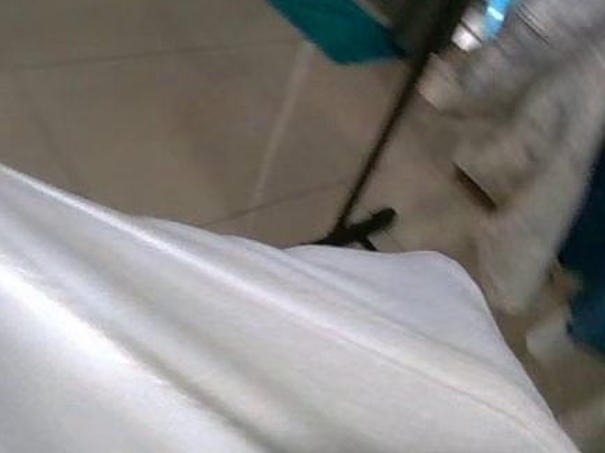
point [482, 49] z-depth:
26.6 in
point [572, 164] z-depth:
22.3 in
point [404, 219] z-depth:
48.1 in
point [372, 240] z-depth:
45.6 in
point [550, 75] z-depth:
23.5 in
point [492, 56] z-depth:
24.2 in
